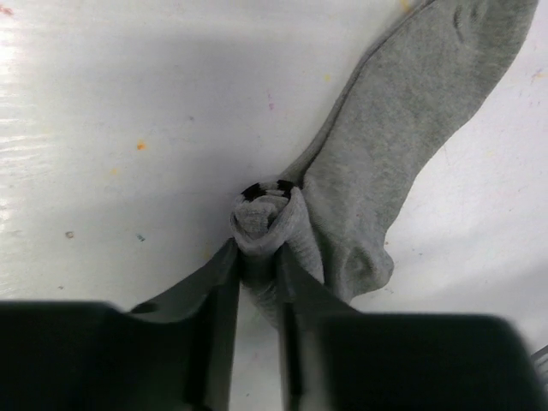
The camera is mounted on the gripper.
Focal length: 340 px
Operator: What distance is the point at (333, 190) from the camera at in centimeters? Just the number.
Robot: 17.1
Operator: Please tell me whether the point at (248, 217) or the point at (507, 83) is farther from the camera.
Robot: point at (507, 83)
Operator: How far from the point at (333, 190) is the point at (259, 15) in centimeters? Just the number.
Robot: 8.6
Operator: camera to the point at (74, 93) distance pls
(in centimeters) Just the number.
Robot: 11.4
Operator: From the camera, how far is the point at (434, 66) in centimeters? Just the number.
Robot: 17.5
Operator: How far does the camera sit from the point at (259, 15) in centimeters? Just the number.
Robot: 13.4
Operator: Looking at this photo, what's the depth of the point at (53, 241) in centimeters? Just the number.
Robot: 12.6
Operator: how far is it the point at (507, 83) to the point at (248, 217)
(in centimeters) Just the number.
Robot: 20.3
